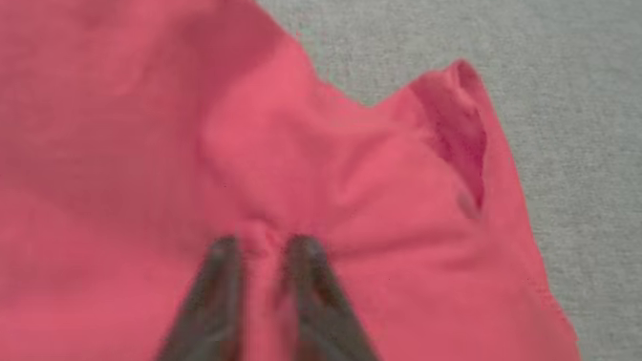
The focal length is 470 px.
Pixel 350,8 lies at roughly 21.0 centimeters from the camera.
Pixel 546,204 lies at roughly 18.0 centimeters from the camera.
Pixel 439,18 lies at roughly 21.9 centimeters from the camera.
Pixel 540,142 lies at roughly 19.5 centimeters from the camera.
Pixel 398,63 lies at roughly 20.0 centimeters from the camera.
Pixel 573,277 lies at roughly 16.8 centimeters from the camera.
